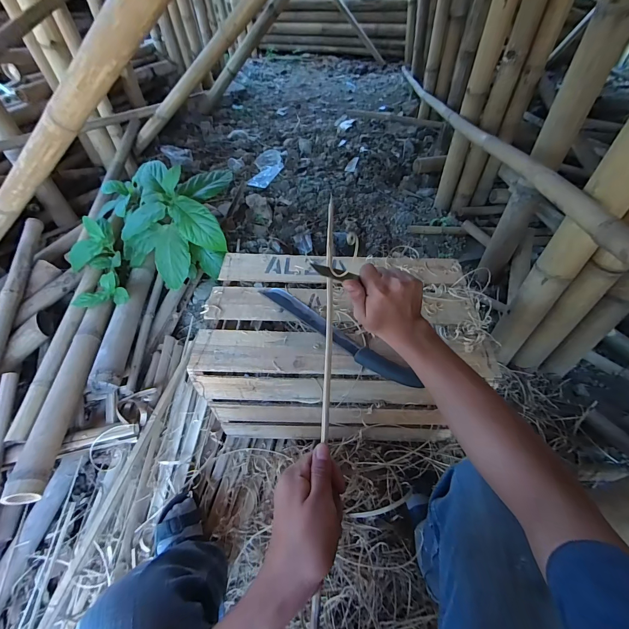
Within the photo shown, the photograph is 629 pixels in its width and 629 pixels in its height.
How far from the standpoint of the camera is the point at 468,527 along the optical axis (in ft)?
1.20

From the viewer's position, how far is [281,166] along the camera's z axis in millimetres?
1782

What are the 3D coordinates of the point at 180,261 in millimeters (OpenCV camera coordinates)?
(-442, -176, 1030)

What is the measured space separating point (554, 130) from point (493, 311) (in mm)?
578

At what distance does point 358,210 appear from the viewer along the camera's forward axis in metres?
1.56

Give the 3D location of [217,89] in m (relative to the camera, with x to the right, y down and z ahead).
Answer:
(-0.676, -1.571, 2.177)

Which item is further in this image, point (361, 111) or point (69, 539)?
point (361, 111)

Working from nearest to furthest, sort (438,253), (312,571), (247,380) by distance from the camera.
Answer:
(312,571)
(247,380)
(438,253)

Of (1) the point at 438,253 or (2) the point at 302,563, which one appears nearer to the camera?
(2) the point at 302,563

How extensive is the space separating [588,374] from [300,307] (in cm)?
93.9

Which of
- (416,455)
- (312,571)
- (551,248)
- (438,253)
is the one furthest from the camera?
(438,253)

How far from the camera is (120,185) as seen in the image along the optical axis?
45.69 inches

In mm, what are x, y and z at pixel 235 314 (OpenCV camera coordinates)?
(-170, 1, 667)

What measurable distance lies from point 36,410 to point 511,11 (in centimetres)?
188.4

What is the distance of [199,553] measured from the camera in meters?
0.54

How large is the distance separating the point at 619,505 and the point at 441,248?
1.04 metres

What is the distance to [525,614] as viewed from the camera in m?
0.31

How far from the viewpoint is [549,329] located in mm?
814

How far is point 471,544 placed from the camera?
358 millimetres

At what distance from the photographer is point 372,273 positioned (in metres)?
0.40

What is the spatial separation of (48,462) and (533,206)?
1535 millimetres

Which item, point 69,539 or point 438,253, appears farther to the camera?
point 438,253

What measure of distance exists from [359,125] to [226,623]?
8.429ft
